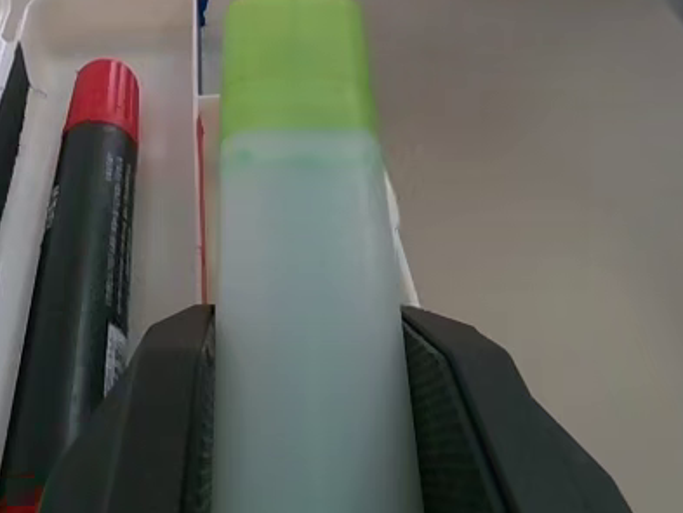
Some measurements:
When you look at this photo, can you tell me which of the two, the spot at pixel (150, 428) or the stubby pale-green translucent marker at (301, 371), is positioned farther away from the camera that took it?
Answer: stubby pale-green translucent marker at (301, 371)
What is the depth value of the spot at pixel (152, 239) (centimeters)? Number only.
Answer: 14.7
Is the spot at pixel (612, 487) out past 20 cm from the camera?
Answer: No
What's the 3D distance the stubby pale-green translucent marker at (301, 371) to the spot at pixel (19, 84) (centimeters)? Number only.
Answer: 13.8
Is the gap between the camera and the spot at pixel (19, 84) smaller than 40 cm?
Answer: Yes
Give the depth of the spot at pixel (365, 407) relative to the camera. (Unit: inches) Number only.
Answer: 3.3
